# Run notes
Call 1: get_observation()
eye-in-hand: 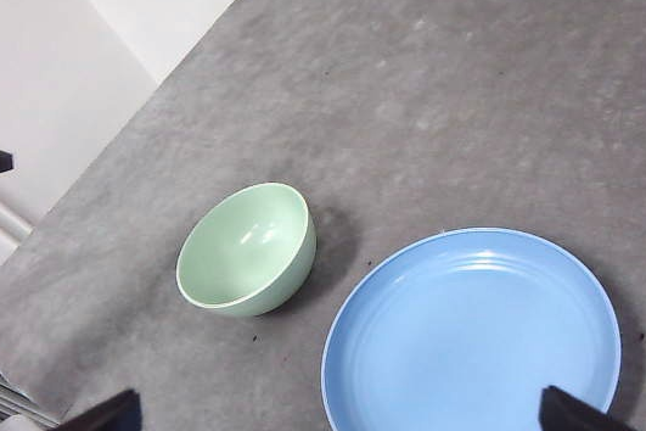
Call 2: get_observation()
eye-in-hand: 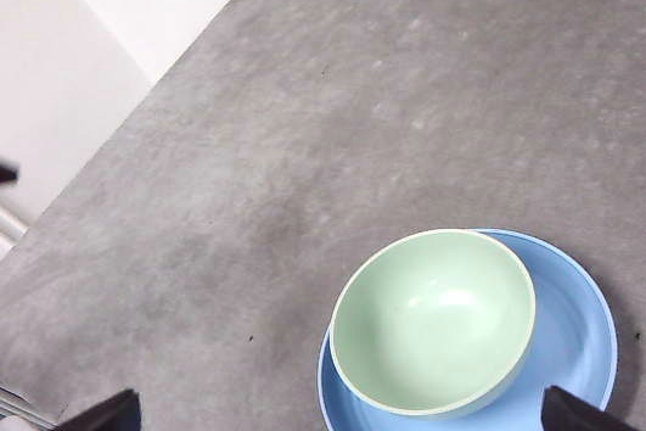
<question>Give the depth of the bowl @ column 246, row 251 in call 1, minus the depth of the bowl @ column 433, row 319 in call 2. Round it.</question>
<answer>14 centimeters</answer>
